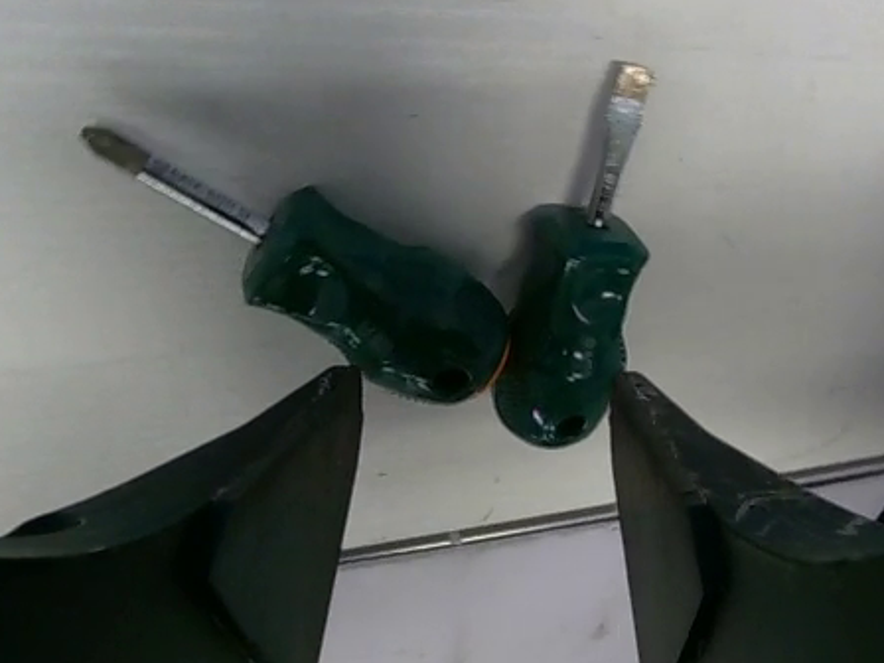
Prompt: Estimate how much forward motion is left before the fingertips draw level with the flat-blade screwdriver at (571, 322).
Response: About 3.0 cm along the axis.

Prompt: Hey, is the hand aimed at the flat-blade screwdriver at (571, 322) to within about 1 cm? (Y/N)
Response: N

